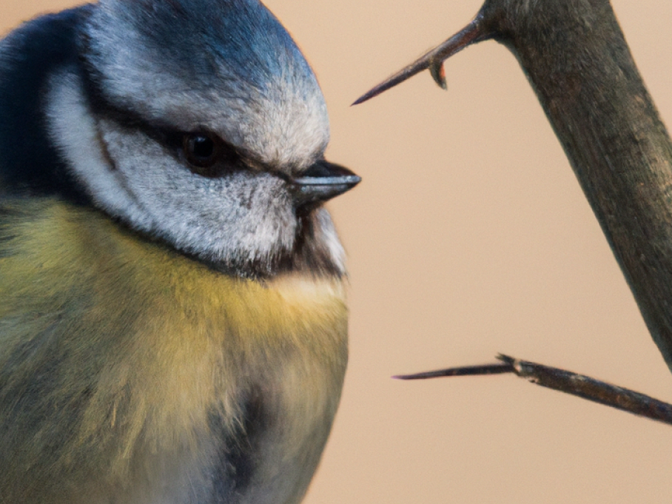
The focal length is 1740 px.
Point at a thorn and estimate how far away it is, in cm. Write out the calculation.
Position in the image: (435, 57)
Edges: (353, 105), (489, 24)
Size in pixels = √((489 - 353)² + (105 - 24)²) = 158 px
Physical size ≈ 1.6 cm
Distance = focal length × physical size / size in pixels = 1740 × 1.6 / 158 = 17.6 cm
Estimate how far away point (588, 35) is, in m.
0.169
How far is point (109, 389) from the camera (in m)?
0.204
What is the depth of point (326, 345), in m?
0.224
